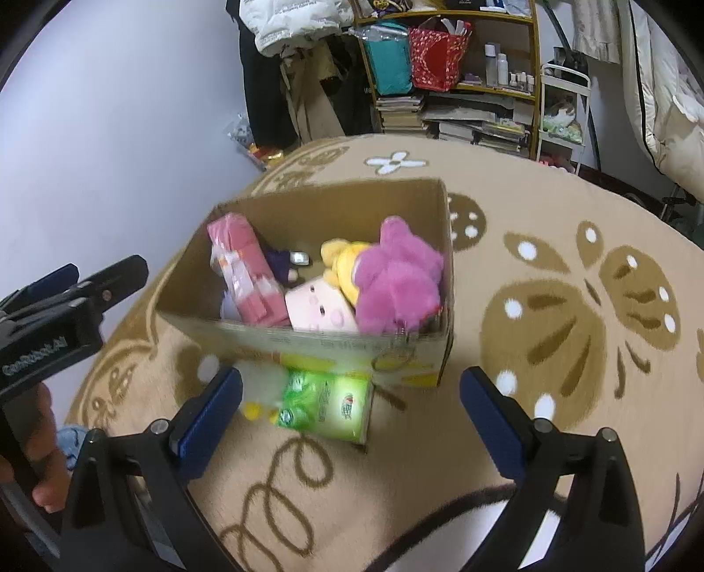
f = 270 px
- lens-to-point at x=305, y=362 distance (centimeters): 20.9
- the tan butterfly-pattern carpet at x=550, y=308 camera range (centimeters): 22.7
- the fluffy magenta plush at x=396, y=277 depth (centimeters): 16.3
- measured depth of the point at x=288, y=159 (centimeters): 60.0
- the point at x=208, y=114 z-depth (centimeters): 90.2
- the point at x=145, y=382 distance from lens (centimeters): 27.9
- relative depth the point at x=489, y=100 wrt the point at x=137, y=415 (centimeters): 52.0
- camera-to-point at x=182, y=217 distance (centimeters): 104.9
